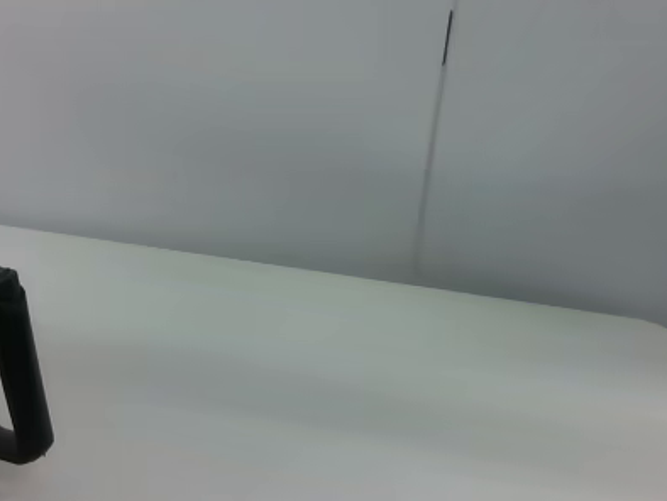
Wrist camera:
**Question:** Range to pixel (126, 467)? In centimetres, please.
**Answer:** about 51.9 centimetres

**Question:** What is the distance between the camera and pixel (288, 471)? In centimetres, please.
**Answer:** about 53.8 centimetres

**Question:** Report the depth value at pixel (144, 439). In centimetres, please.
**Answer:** about 55.0 centimetres

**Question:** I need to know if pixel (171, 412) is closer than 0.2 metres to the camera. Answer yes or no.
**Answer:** no

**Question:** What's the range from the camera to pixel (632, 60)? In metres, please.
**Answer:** about 0.804 metres

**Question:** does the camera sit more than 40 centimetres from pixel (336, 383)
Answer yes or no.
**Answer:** yes

